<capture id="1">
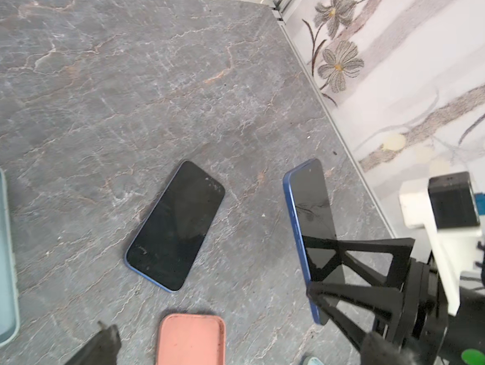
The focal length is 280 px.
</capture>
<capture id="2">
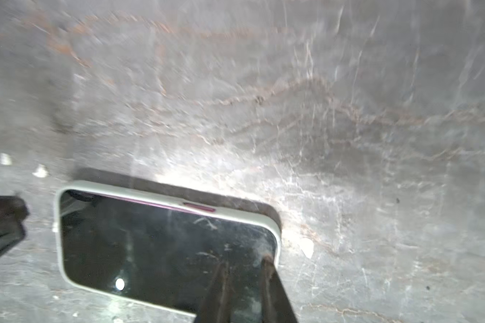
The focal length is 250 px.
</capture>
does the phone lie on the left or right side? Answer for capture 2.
Left.

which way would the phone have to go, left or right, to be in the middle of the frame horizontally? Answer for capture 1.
Right.

